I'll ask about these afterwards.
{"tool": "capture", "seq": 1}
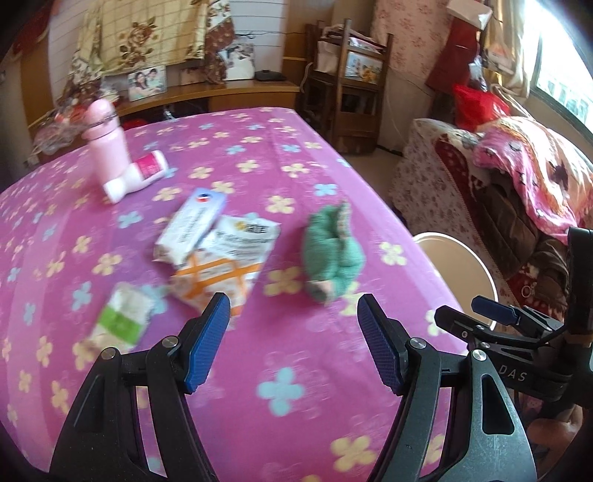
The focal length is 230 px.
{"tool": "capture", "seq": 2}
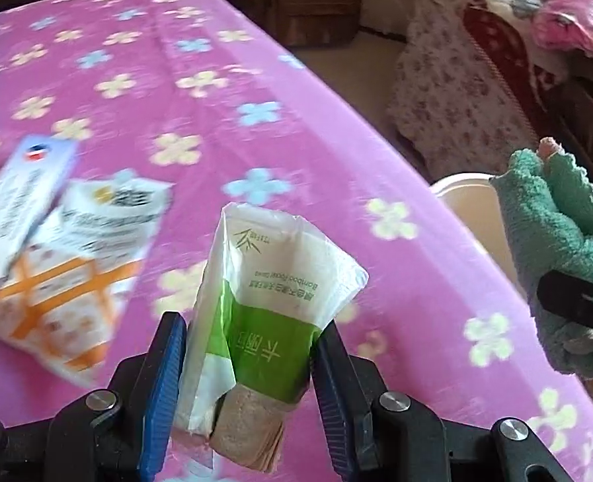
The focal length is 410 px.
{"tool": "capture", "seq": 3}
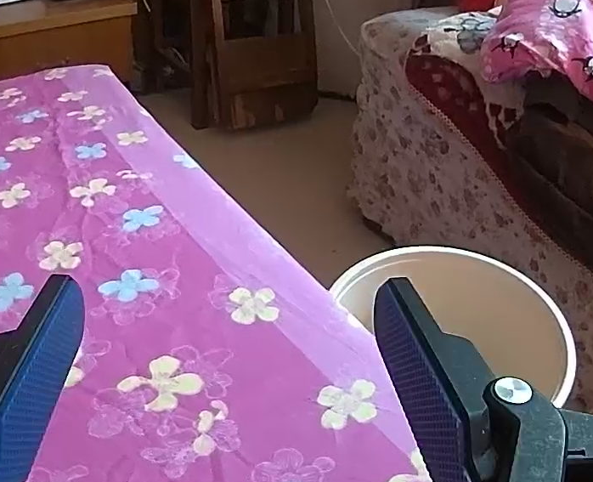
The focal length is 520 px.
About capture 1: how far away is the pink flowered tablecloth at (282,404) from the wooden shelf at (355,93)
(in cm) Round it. Straight-line distance, the wooden shelf at (355,93) to the pink flowered tablecloth at (282,404): 156 cm.
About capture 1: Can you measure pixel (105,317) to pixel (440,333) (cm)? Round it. Taking depth into account, pixel (105,317) and pixel (440,333) are 35 cm apart.
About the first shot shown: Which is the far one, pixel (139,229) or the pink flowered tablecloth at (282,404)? As for pixel (139,229) and the pink flowered tablecloth at (282,404), the farther away is pixel (139,229).
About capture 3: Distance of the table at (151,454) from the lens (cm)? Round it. Seen from the camera, the table at (151,454) lies at a depth of 28 cm.
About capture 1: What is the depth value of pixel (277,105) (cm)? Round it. The z-distance from the camera to pixel (277,105) is 126 cm.
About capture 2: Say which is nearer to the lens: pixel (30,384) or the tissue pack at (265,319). Depth-wise, of pixel (30,384) and the tissue pack at (265,319), the nearer is the tissue pack at (265,319).
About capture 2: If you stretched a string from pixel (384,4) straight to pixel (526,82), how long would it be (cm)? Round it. The actual distance between pixel (384,4) and pixel (526,82) is close to 103 cm.
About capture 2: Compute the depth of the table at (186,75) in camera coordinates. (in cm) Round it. Along the camera's viewing axis, the table at (186,75) is 37 cm out.
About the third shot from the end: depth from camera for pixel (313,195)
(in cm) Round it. The camera sees pixel (313,195) at a depth of 34 cm.
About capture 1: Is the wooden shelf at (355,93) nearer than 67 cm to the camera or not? nope
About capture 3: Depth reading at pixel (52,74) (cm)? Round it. Pixel (52,74) lies at roughly 76 cm from the camera.
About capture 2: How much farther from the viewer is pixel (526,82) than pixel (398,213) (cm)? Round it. The additional distance from the camera to pixel (526,82), beyond pixel (398,213), is 35 cm.
